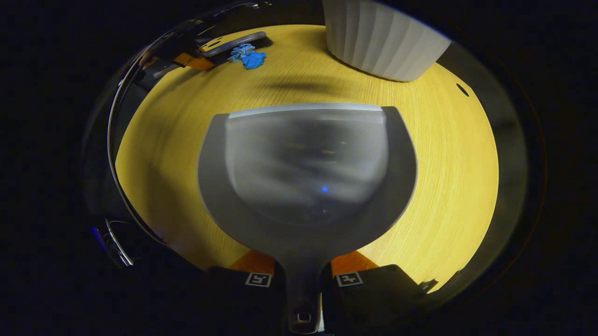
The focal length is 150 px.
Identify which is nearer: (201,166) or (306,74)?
(201,166)

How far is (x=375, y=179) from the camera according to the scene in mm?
130

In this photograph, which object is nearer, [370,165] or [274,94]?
[370,165]

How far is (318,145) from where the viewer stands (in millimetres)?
140

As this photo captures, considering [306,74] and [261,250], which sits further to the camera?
[306,74]

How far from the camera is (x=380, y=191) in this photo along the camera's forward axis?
0.12m

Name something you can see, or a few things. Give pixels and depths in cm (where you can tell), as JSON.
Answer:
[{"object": "ribbed white bin", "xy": [383, 39]}, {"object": "dustpan", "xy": [306, 172], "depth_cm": 13.9}]

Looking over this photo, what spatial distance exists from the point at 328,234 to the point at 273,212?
0.185 ft

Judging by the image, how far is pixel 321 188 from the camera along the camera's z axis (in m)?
0.14

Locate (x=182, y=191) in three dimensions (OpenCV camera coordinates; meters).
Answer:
(-0.152, 0.029, 0.149)

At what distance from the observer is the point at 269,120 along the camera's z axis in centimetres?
14.5

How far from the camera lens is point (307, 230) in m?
0.13

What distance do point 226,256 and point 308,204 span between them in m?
0.12

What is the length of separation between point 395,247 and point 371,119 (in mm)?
155

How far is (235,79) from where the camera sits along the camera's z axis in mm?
172

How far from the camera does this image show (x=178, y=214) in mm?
144

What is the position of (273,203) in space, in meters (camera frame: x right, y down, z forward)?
(-0.026, 0.034, 0.138)

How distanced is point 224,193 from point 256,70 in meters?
0.20
